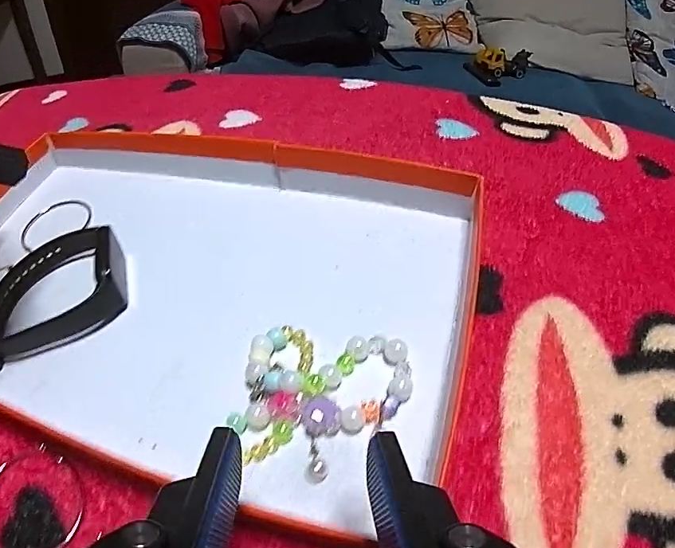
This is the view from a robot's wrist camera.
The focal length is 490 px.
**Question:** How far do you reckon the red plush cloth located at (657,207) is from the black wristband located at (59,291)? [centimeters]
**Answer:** 37.6

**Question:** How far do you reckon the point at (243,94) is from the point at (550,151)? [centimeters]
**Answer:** 25.5

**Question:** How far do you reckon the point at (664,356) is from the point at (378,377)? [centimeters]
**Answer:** 14.3

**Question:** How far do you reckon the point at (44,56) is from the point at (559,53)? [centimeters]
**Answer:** 244.6

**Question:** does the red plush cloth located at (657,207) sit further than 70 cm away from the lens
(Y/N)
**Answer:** N

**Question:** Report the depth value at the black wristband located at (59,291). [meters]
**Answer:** 0.234

